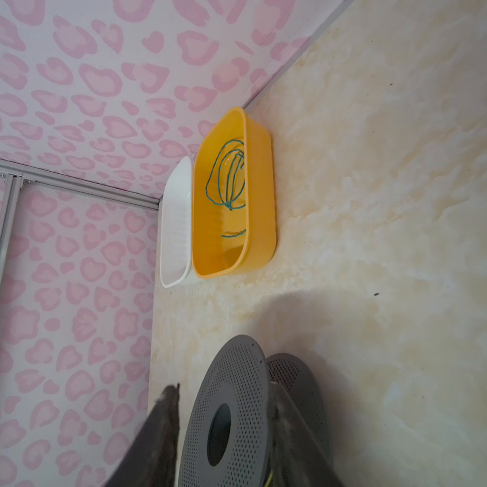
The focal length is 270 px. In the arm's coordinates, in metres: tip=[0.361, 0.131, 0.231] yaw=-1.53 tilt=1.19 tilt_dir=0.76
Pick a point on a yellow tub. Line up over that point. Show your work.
Yellow tub: pixel (221, 254)
Going straight down, the gripper lands at: (469, 365)
Gap right in the image: about -0.320 m
Gap up in the image: about 0.157 m
Image right, in the arm's axes = (cos(yaw), sin(yaw)) = (cos(-1.53), sin(-1.53)) = (0.041, -0.999)
Image up, in the arm's axes = (-sin(yaw), cos(yaw)) = (0.999, 0.041)
Move = gap right * image right + gap up * image up = -0.320 * (0.041, -0.999) + 0.157 * (0.999, 0.041) = (0.144, 0.326) m
Goal = tip + move = (0.361, 0.131) + (0.144, 0.326) = (0.505, 0.457) m
Distance to move = sqrt(0.144^2 + 0.326^2) = 0.356 m
Lined up to begin with (within 0.02 m)? 0.356 >= 0.02, so no
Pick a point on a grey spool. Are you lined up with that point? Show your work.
Grey spool: pixel (224, 455)
Going straight down, the gripper lands at: (469, 365)
Gap right in the image: about -0.168 m
Gap up in the image: about -0.080 m
Image right, in the arm's axes = (cos(yaw), sin(yaw)) = (cos(-1.53), sin(-1.53)) = (0.041, -0.999)
Image up, in the arm's axes = (-sin(yaw), cos(yaw)) = (0.999, 0.041)
Move = gap right * image right + gap up * image up = -0.168 * (0.041, -0.999) + (-0.080) * (0.999, 0.041) = (-0.087, 0.165) m
Goal = tip + move = (0.361, 0.131) + (-0.087, 0.165) = (0.274, 0.296) m
Distance to move = sqrt((-0.087)^2 + 0.165^2) = 0.187 m
Lined up (within 0.02 m)? 0.187 >= 0.02, so no
